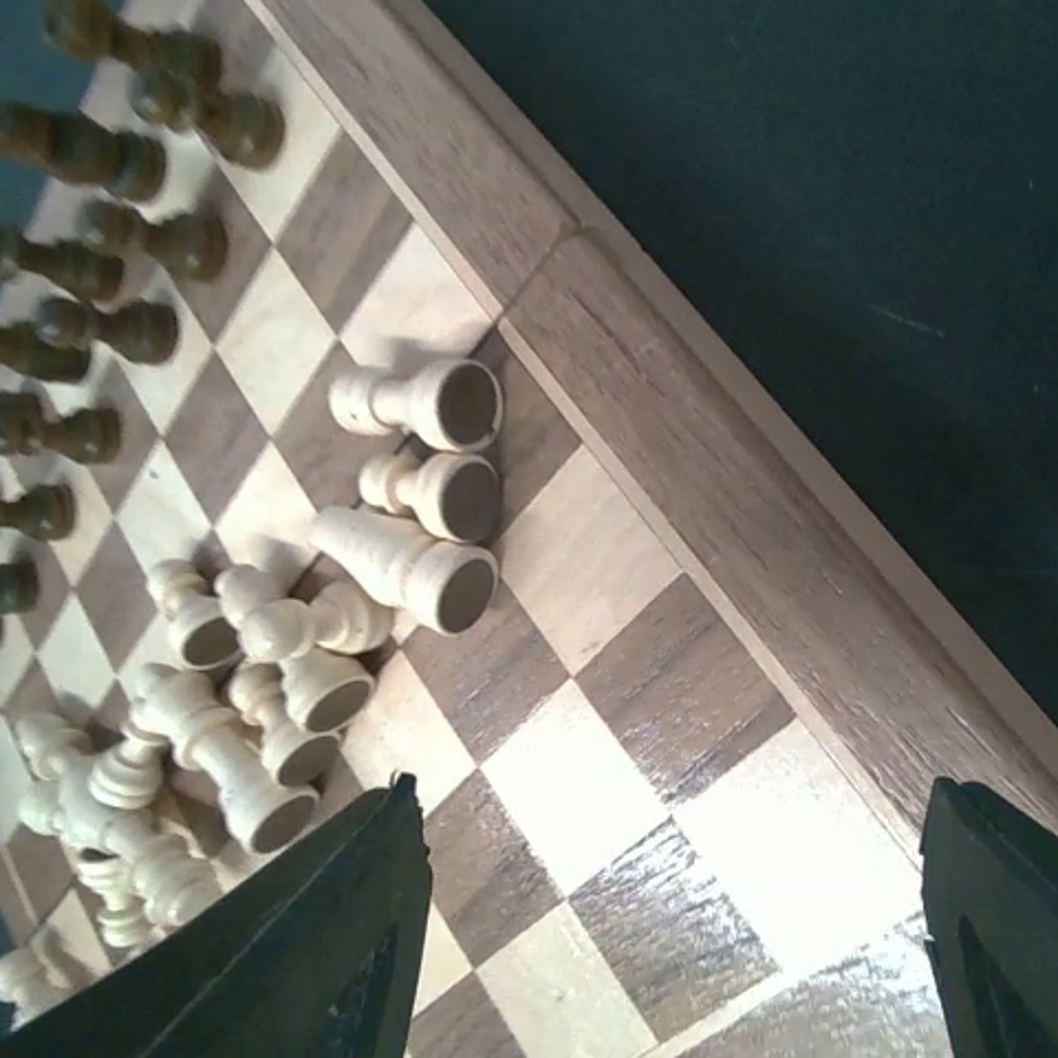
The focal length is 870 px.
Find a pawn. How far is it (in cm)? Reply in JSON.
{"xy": [142, 329], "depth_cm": 21.7}
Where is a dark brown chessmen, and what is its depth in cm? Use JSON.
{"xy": [73, 148], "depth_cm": 19.5}
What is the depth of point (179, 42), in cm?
19.6
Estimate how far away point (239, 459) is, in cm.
20.8
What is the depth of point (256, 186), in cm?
20.1
